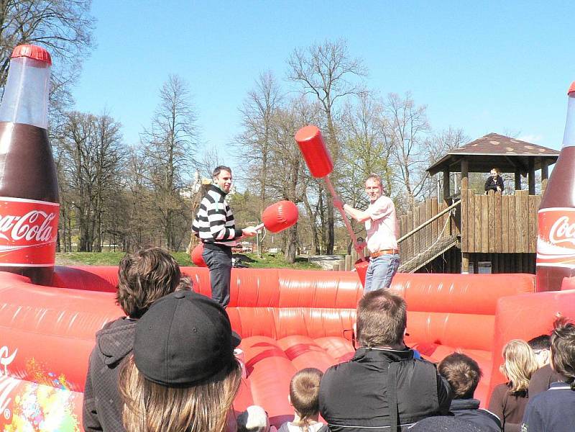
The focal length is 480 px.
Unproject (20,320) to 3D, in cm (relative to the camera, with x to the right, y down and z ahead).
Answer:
(-169, 66, 305)

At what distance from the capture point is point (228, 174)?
4516 millimetres

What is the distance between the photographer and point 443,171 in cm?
1434

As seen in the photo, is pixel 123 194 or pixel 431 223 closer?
pixel 431 223

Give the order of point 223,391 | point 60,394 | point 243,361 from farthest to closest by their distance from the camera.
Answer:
1. point 243,361
2. point 60,394
3. point 223,391

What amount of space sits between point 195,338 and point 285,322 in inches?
199

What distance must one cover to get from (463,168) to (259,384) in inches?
405

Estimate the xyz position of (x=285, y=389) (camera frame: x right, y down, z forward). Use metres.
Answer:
(-0.01, 1.33, 3.69)

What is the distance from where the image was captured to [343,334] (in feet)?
19.5

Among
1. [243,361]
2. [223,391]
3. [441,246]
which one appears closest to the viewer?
[223,391]

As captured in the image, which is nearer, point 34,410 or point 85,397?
point 85,397

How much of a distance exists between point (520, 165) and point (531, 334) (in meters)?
11.6

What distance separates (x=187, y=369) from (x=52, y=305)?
2319 mm

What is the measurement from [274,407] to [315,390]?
1.01m

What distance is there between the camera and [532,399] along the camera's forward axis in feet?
6.61

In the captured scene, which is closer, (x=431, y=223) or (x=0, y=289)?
(x=0, y=289)

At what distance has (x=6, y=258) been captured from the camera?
4.10 metres

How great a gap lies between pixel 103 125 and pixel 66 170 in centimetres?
362

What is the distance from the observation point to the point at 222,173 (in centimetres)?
446

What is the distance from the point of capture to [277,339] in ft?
19.5

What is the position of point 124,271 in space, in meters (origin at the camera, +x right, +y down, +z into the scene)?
(-0.65, 0.22, 1.92)

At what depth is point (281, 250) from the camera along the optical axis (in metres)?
30.8

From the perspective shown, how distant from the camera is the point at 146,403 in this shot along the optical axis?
112 centimetres
